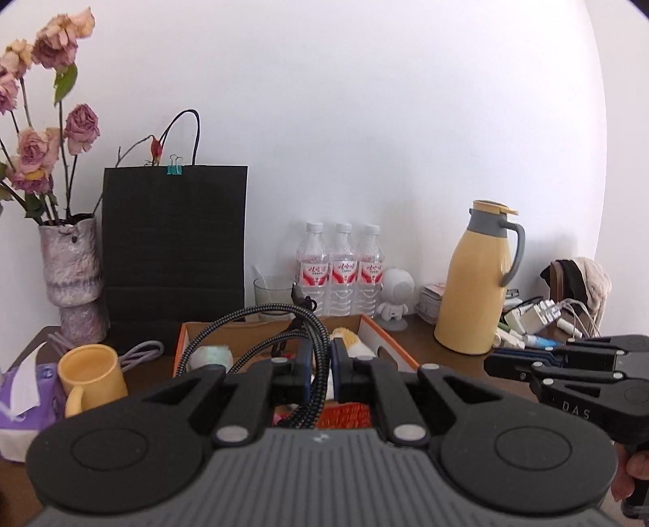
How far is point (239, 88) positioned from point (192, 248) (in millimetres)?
325

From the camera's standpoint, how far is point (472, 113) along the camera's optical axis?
0.664m

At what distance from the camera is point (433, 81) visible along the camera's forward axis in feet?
1.993

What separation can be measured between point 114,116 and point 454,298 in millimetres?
781

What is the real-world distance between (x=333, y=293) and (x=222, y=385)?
546 mm

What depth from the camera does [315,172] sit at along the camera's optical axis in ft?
1.952

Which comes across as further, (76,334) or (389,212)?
(389,212)

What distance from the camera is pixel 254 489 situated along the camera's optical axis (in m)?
0.043

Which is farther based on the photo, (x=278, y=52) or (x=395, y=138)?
(x=395, y=138)

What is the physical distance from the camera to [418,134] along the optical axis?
25.12 inches

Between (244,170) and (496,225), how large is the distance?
47.6 centimetres

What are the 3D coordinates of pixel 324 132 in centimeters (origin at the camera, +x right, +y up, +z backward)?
(0.5, 28.4, -57.4)

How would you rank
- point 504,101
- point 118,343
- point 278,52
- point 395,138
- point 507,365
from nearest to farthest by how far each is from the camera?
1. point 507,365
2. point 118,343
3. point 278,52
4. point 395,138
5. point 504,101

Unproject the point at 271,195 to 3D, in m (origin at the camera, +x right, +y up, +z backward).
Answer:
(-0.100, 0.151, -0.583)

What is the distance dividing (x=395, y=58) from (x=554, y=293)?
2.813ft

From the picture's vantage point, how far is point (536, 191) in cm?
81.8

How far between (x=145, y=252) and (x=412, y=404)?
1.600 ft

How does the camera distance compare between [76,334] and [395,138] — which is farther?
[395,138]

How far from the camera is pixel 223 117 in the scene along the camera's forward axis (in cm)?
50.6

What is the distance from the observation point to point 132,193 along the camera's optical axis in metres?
0.411

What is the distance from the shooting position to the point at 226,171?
43.9 centimetres

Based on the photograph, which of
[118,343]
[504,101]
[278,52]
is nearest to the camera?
[118,343]

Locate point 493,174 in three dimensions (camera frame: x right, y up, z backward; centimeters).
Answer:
(49.0, 27.8, -73.9)
